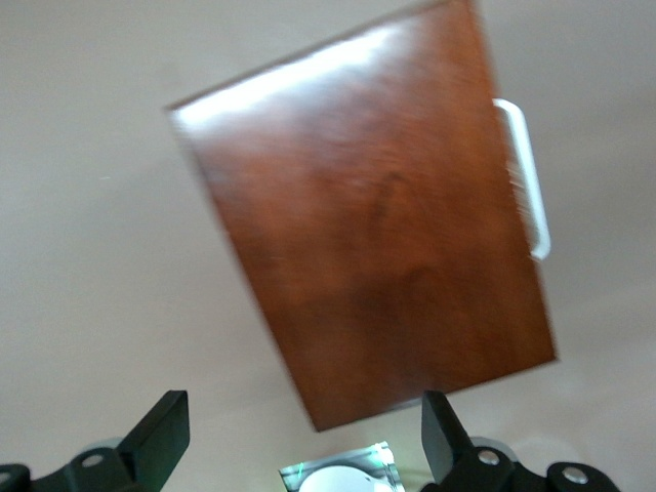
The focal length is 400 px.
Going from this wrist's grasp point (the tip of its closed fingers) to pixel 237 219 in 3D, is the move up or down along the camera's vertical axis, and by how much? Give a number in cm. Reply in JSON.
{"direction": "up", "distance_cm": 8.9}

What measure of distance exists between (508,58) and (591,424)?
589 millimetres

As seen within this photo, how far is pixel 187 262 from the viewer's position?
0.581m

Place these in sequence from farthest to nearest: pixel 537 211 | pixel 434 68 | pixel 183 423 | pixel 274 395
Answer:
pixel 274 395 → pixel 537 211 → pixel 434 68 → pixel 183 423

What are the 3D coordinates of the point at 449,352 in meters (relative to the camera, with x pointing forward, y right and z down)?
(0.382, 0.114, 0.098)

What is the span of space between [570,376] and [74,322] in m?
0.784

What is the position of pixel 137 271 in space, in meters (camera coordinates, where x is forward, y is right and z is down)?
(0.585, -0.286, 0.031)

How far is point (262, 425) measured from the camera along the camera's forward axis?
2.160 feet

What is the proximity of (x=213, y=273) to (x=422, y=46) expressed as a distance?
41.6 centimetres

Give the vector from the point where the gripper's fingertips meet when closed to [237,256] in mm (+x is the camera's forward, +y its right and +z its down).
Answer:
(196, -75, -57)

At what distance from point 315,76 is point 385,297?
7.88 inches

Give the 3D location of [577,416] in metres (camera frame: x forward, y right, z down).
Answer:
(0.646, 0.405, 0.273)

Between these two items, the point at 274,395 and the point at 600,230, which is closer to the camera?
the point at 600,230

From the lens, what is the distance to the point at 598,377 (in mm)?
625

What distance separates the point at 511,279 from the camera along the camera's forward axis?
1.181 ft

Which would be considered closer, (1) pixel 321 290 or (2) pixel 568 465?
(2) pixel 568 465

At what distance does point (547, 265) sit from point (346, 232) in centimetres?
37.8

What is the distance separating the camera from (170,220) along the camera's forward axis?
56.4cm

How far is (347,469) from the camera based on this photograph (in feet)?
2.177

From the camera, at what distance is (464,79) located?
314 millimetres

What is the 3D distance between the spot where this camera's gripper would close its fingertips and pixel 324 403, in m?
0.256

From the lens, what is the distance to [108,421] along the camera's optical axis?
66.2 centimetres

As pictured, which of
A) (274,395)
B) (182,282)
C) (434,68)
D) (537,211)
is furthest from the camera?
(274,395)

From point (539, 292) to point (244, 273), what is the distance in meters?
0.272

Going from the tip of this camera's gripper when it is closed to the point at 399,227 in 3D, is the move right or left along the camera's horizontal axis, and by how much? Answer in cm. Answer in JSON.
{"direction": "right", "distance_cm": 7.0}

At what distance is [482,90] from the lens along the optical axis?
1.036ft

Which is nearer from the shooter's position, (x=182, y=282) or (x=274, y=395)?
(x=182, y=282)
